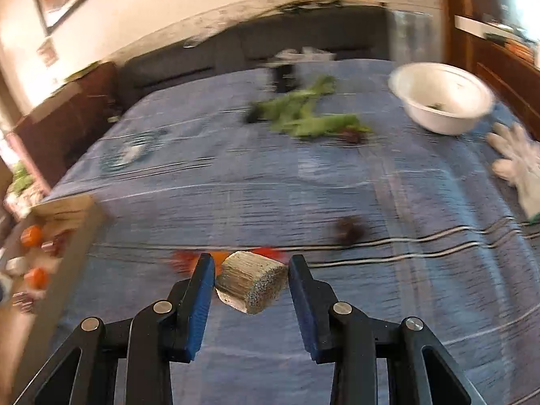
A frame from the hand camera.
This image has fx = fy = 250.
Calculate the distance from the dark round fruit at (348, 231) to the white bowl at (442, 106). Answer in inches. Approximately 10.9in.
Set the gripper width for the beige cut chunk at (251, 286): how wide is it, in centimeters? My estimate is 3.1cm.
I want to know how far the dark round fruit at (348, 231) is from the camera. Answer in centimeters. It's about 17.5cm away.
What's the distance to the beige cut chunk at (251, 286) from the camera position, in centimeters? Depth: 10.7cm.
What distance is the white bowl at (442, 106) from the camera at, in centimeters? It's about 26.3cm away.
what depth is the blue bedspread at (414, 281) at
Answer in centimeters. The blue bedspread at (414, 281) sits about 14.3cm away.
